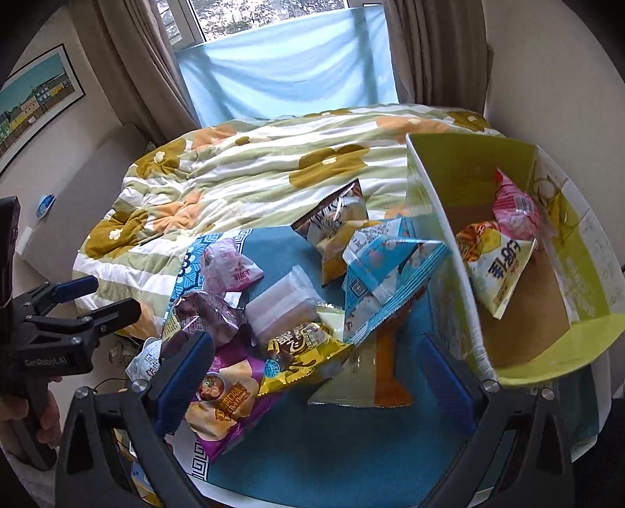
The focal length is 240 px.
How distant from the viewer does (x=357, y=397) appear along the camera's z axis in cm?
19.1

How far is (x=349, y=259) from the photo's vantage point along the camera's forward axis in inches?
8.03

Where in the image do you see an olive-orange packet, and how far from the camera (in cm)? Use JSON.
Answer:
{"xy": [363, 375], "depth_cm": 18.8}

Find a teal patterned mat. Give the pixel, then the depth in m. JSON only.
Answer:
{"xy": [332, 441], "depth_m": 0.191}

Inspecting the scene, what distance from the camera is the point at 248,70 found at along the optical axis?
1018 millimetres

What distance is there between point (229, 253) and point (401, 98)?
1.354 metres

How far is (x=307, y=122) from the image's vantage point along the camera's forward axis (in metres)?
0.954

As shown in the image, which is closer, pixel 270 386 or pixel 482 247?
pixel 270 386

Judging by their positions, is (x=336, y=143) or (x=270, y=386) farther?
(x=336, y=143)

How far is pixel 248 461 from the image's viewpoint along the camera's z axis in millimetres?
188

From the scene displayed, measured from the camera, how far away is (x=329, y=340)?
0.191m

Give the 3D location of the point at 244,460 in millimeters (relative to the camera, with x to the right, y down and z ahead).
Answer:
(-76, 214, 189)

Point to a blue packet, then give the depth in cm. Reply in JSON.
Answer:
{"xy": [383, 281], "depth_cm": 18.1}

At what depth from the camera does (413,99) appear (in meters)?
0.995

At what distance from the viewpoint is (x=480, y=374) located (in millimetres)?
107

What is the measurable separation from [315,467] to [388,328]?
162 mm

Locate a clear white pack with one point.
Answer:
(281, 301)

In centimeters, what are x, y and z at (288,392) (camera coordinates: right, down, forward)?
(-2.6, 13.7, 23.0)

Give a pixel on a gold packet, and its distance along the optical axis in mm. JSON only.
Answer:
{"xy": [300, 351], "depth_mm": 194}

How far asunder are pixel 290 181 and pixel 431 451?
783 mm

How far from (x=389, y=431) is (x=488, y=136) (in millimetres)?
390

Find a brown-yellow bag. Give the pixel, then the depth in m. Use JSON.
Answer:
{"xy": [335, 222], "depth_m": 0.267}
